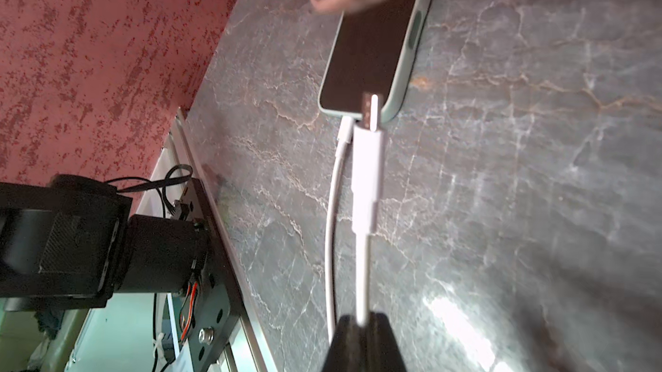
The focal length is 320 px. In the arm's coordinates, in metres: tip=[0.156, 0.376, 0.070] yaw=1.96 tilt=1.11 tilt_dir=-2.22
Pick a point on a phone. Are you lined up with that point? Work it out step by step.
Phone: pixel (370, 65)
Where the gripper would land if lowered vertically: (460, 326)
Gap right in the image ≈ -0.037 m
Gap up in the image ≈ 0.134 m
Image right, in the arm's axes = (cos(yaw), sin(yaw)) = (cos(1.96), sin(1.96)) = (-0.379, 0.925)
Image up, in the arm's axes = (-sin(yaw), cos(yaw)) = (-0.925, -0.379)
Move = gap right × image right + gap up × image up = -0.037 × (-0.379, 0.925) + 0.134 × (-0.925, -0.379) = (-0.110, -0.085) m
Goal = tip + move = (0.156, 0.376) + (-0.110, -0.085) = (0.046, 0.291) m
Length of the move = √((-0.110)² + (-0.085)²) = 0.139 m
Lined up (within 0.02 m)? 0.139 ≥ 0.02, so no
